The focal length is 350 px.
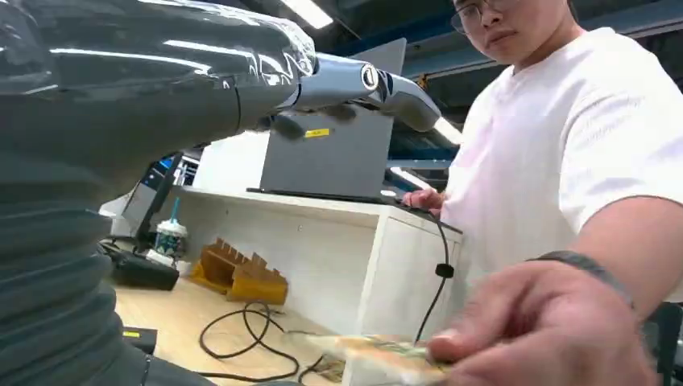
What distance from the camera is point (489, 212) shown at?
0.599 meters

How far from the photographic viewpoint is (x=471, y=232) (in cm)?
62.4

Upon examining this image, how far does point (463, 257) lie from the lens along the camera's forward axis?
24.57 inches

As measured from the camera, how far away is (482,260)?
60.5 cm

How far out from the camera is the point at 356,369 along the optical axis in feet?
1.477

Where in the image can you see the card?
(378, 355)

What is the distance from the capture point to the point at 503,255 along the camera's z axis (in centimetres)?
57.8
